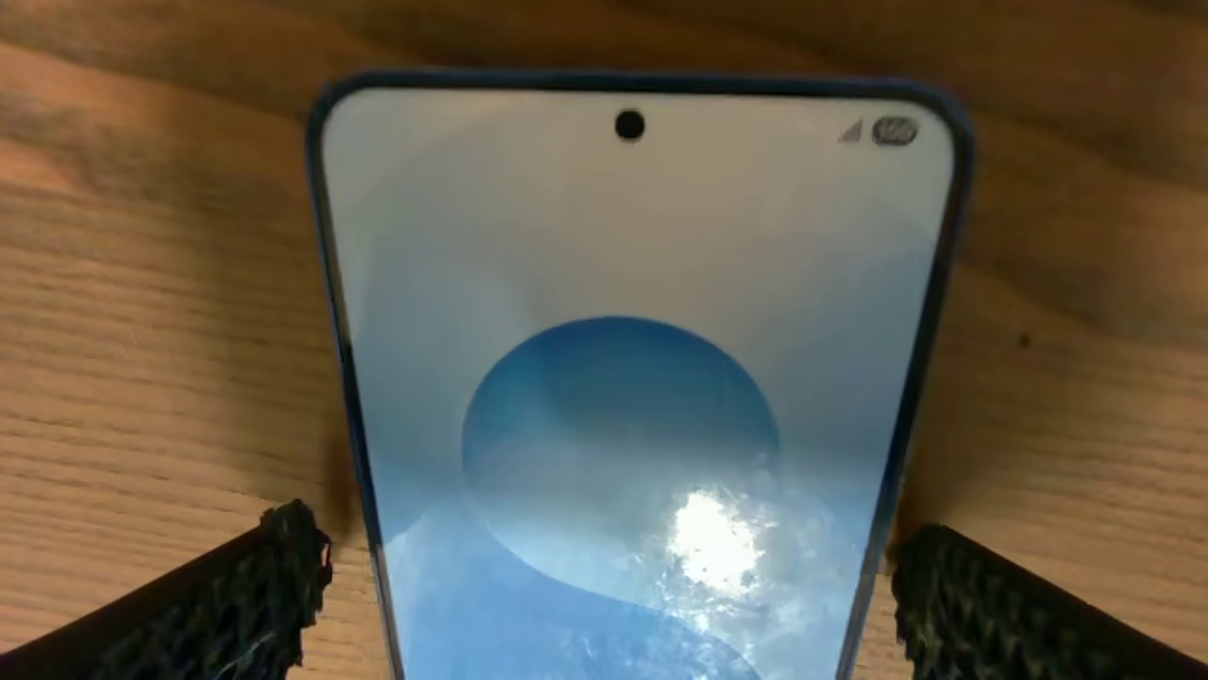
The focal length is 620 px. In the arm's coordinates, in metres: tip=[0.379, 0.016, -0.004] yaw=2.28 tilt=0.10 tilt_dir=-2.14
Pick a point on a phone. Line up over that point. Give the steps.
Phone: pixel (638, 252)
Where the gripper would land: (602, 557)
Gap right in the image ~ 0.004 m
Gap up in the image ~ 0.049 m
Image right, in the arm's axes = (cos(yaw), sin(yaw)) = (cos(2.28), sin(2.28)) = (-0.651, 0.759)
Image up, in the arm's axes = (-sin(yaw), cos(yaw)) = (-0.759, -0.651)
Move = gap right * image right + gap up * image up = 0.004 * (-0.651, 0.759) + 0.049 * (-0.759, -0.651) = (-0.040, -0.029) m
Target = tip + move = (0.379, 0.016) + (-0.040, -0.029) = (0.339, -0.013) m
Length of the move = sqrt((-0.040)**2 + (-0.029)**2) = 0.049 m
Lined up before the move (within 0.02 m)? 0.049 >= 0.02, so no
